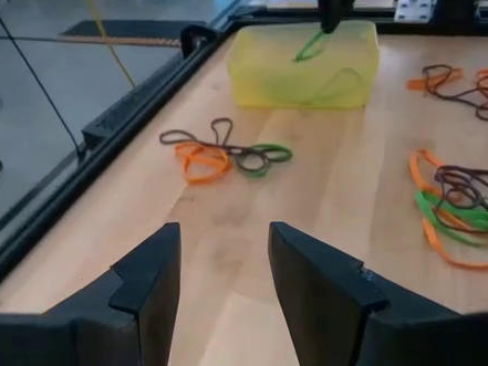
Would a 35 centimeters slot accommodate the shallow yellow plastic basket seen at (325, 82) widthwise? yes
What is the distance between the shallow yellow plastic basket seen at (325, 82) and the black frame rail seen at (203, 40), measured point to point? About 0.296 meters apart.
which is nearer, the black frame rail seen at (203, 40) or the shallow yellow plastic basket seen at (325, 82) The shallow yellow plastic basket, by the look of it.
